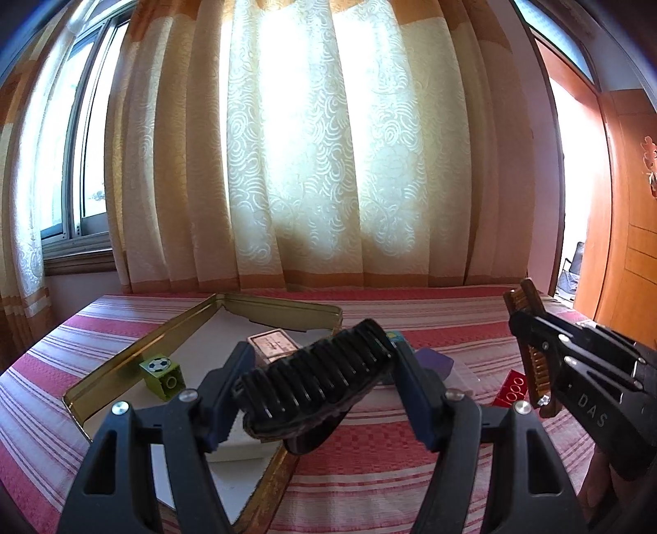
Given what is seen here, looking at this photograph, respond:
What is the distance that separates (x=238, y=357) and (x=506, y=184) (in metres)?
0.65

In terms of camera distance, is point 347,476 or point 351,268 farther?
point 351,268

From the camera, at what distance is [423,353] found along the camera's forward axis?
0.743ft

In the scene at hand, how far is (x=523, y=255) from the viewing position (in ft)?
1.73

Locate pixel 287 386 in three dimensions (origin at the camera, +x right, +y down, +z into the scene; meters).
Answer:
(-0.012, 0.037, 0.082)

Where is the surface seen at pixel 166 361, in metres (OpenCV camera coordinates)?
(-0.156, 0.081, 0.210)

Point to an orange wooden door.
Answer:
(628, 214)

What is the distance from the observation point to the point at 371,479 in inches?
5.51

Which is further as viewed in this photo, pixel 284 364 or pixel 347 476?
pixel 347 476

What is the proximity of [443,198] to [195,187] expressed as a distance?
50.8cm

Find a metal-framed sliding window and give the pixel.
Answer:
(78, 173)

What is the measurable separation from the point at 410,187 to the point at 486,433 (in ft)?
1.53

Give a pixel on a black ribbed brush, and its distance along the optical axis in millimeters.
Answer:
(313, 382), 84 millimeters

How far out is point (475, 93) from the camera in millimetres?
361

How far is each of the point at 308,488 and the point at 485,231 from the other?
0.59 m

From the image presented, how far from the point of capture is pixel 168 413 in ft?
0.20

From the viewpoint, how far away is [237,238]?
1.489 ft

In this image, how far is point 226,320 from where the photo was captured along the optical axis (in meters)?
0.35

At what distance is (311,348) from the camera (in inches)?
3.83

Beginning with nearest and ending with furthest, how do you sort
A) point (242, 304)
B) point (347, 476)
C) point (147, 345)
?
point (347, 476)
point (147, 345)
point (242, 304)
